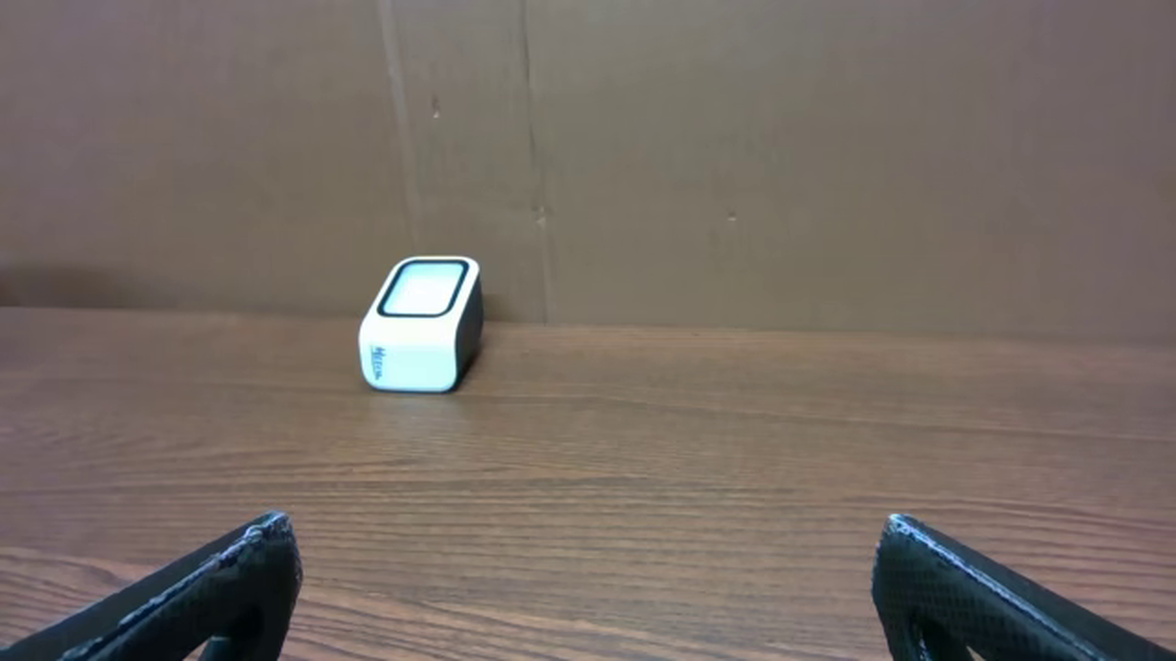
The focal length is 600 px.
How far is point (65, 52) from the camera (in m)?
0.672
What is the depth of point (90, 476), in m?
0.442
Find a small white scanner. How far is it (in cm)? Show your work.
Location: (423, 322)
Edges: (362, 324), (482, 324)
Apparent size = 482 - 362 = 120 px
Actual size ≈ 11.0 cm
Depth = focal length × actual size / apparent size = 600 × 11.0 / 120 = 55.0 cm
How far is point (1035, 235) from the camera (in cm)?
54.0
